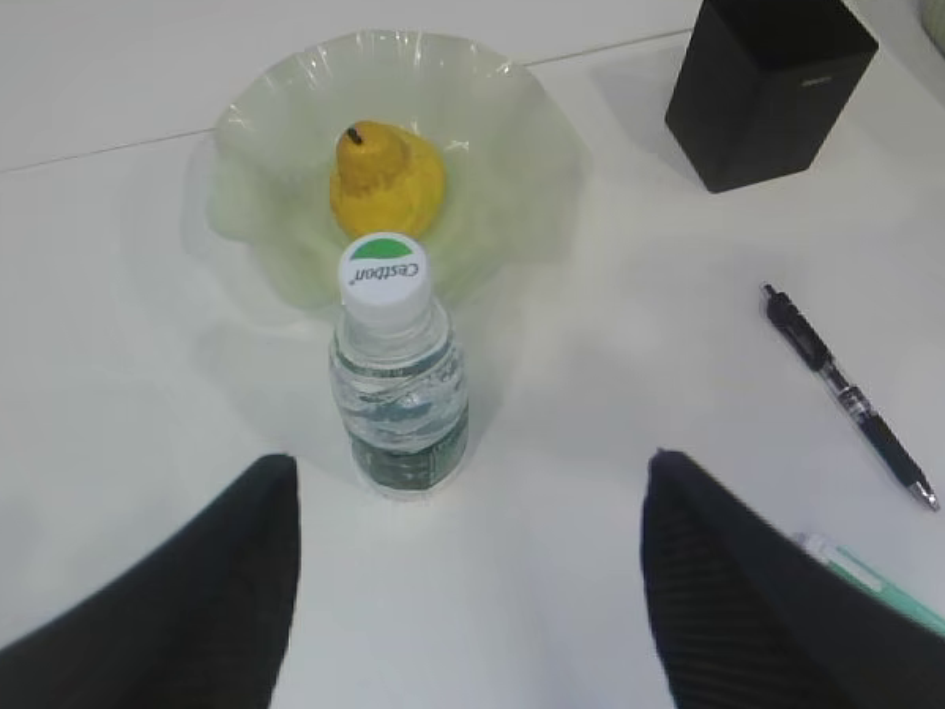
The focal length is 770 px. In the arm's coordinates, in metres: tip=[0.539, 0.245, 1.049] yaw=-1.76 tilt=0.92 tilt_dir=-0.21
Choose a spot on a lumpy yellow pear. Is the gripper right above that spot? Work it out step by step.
Lumpy yellow pear: at (385, 185)
Where the gripper would land: (446, 693)
Offset right in the picture ≈ -0.039 m
Offset up in the picture ≈ 0.246 m
Picture right, in the arm's axes = (cos(yaw), sin(yaw)) = (cos(-1.76), sin(-1.76)) = (-0.188, -0.982)
Picture up, in the arm's axes = (-sin(yaw), cos(yaw)) = (0.982, -0.188)
Move = offset right · picture right + offset up · picture up = -0.039 · (-0.188, -0.982) + 0.246 · (0.982, -0.188) = (0.249, -0.008) m
Target = tip + move = (0.539, 0.245) + (0.249, -0.008) = (0.788, 0.237) m
Length of the move = √(0.249² + (-0.008)²) = 0.249 m
Lined up (within 0.02 m)? 0.249 ≥ 0.02, so no
